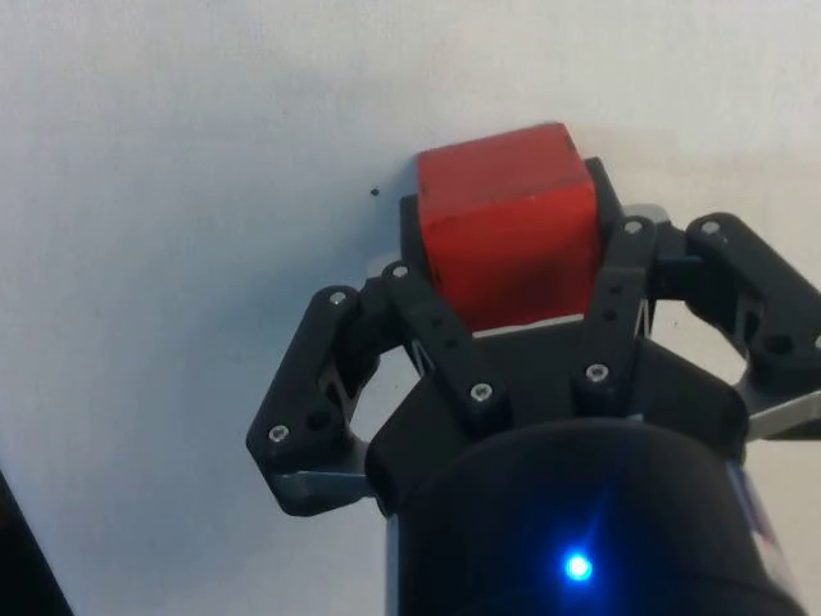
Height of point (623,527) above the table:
18 cm
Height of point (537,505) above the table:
17 cm
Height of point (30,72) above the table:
0 cm
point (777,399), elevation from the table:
14 cm
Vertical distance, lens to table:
25 cm
